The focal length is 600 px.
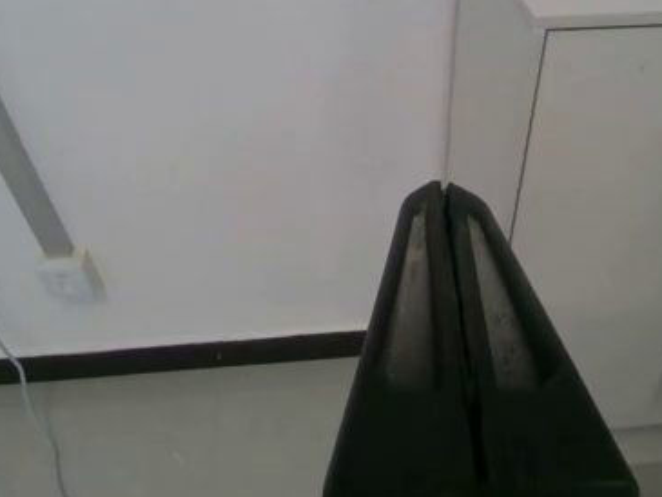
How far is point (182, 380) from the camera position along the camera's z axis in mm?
1286

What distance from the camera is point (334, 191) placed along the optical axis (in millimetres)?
986

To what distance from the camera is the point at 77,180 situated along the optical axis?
0.965 metres

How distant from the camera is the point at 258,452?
3.852 ft

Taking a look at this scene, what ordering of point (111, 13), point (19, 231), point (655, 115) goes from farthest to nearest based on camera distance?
1. point (19, 231)
2. point (111, 13)
3. point (655, 115)

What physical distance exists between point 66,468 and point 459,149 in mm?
962

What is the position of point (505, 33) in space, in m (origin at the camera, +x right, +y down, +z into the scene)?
(0.167, -0.206, 0.544)

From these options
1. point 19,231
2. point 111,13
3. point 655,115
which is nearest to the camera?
point 655,115

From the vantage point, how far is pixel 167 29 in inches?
31.37

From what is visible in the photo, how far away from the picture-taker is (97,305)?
1.168m

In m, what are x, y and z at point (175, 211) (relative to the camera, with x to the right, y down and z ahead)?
(-0.254, -0.063, 1.012)

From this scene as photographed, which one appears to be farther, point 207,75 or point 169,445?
point 169,445

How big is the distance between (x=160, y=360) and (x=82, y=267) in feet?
0.977

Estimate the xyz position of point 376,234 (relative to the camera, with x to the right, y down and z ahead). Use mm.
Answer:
(84, -25, 1057)

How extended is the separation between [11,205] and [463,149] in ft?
2.356

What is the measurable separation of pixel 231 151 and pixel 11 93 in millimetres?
304

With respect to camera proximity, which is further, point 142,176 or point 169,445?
point 169,445

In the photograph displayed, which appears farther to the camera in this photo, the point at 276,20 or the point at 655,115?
the point at 276,20

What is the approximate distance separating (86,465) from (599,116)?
1.123m

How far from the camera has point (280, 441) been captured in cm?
118.5

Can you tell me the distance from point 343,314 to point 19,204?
0.599 m

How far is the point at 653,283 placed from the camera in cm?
69.1

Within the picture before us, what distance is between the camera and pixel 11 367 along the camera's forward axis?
1285 millimetres
